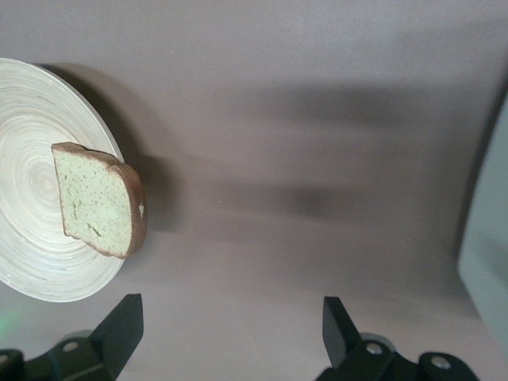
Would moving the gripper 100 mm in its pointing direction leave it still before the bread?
Yes
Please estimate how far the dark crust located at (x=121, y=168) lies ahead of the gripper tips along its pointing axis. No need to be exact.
That'd be 168 mm.
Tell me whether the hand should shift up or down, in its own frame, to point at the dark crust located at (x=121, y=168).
You'd move up.
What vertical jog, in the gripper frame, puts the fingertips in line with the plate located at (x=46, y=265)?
Go 81 mm down.
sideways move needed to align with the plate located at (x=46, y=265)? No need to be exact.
Approximately 295 mm to the left.
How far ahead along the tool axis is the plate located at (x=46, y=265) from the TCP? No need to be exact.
279 mm.
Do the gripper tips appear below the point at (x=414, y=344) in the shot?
No.
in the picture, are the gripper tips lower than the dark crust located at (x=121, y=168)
Yes.
